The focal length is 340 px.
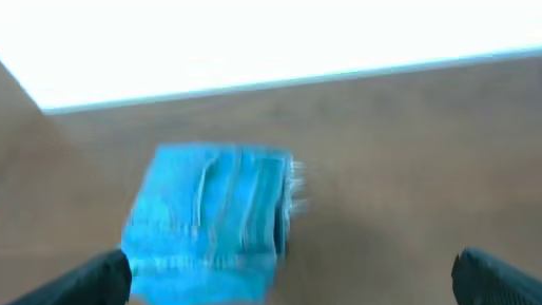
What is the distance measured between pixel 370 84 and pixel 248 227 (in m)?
0.411

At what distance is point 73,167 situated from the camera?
2.145 ft

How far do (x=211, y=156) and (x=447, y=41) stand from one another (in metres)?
0.522

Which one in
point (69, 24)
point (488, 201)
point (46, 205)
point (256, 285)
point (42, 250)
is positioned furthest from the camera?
point (69, 24)

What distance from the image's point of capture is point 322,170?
0.560m

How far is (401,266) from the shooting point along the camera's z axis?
0.438 m

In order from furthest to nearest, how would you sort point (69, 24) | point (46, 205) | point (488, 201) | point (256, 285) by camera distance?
point (69, 24) > point (46, 205) > point (488, 201) > point (256, 285)

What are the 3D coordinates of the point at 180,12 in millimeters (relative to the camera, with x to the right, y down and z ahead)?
(-164, -256, 629)

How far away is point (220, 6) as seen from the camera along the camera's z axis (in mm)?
621

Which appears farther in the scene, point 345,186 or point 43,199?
point 43,199

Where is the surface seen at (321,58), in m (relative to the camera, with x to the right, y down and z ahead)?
(0.104, -0.193, 0.697)

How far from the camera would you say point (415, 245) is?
453 millimetres

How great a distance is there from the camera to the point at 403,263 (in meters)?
0.440

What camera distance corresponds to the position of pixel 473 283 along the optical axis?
0.083m

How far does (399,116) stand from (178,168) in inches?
15.51

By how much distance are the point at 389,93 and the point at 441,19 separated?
0.563ft

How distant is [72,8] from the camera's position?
2.059ft

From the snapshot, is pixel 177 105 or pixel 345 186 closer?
pixel 345 186

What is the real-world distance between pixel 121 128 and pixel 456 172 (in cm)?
62.4

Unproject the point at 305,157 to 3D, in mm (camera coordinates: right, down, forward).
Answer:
(59, 9, 584)

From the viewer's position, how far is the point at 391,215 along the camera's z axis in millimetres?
487

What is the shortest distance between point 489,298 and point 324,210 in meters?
0.438
